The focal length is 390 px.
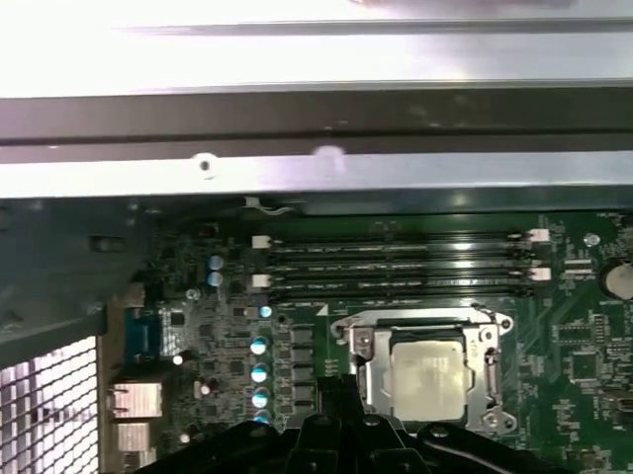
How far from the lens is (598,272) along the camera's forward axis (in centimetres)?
22.2

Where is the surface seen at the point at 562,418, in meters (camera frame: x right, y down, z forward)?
(0.140, 0.100, 0.220)

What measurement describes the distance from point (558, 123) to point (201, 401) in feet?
0.70

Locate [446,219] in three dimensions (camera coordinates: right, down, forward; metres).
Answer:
(0.074, -0.012, 0.221)

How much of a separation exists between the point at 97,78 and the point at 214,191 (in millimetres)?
230

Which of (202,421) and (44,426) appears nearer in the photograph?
(44,426)

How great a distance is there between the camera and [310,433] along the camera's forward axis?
104 mm

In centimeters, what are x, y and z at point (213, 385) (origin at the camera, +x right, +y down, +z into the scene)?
(-5.5, 7.9, 21.2)

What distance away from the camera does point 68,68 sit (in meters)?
0.25

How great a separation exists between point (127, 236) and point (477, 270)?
0.18 metres

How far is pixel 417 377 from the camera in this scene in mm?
211

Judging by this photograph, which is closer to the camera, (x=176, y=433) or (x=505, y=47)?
(x=176, y=433)

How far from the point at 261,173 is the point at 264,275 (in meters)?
0.13

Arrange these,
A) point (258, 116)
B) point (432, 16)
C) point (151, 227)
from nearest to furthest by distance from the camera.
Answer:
point (258, 116)
point (151, 227)
point (432, 16)

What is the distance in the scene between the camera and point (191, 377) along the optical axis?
218 millimetres

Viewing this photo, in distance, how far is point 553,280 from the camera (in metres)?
0.22

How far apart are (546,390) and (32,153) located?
257 mm

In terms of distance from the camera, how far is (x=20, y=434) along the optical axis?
0.436ft

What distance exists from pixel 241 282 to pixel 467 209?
0.13 m

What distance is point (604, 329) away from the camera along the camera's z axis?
0.22m

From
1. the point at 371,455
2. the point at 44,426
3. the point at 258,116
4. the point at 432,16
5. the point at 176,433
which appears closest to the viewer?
the point at 258,116

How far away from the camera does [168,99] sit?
7.2 cm

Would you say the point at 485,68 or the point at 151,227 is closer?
the point at 151,227
